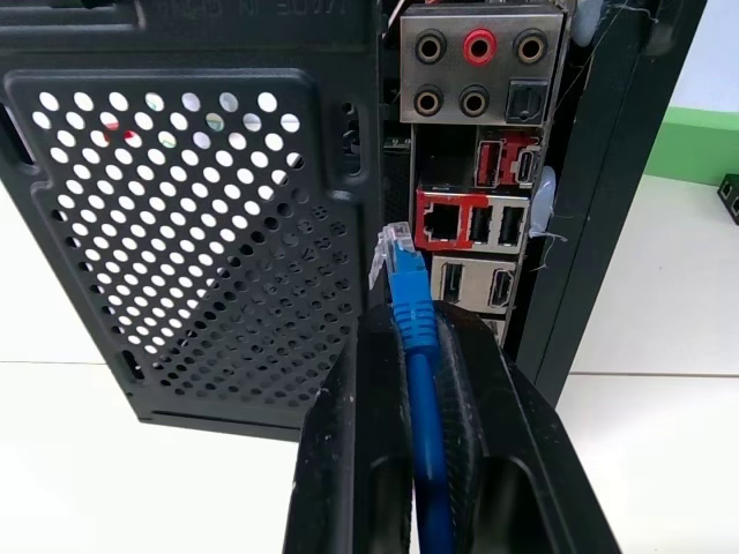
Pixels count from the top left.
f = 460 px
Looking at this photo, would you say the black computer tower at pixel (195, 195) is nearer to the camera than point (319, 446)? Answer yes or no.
No.
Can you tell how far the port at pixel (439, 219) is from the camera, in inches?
Approx. 5.5 in.
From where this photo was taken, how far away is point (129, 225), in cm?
Approx. 15.0 cm.
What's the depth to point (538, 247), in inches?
Approx. 5.5 in.
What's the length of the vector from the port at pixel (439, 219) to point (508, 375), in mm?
Approx. 78 mm.
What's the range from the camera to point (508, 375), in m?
Approx. 0.068 m.
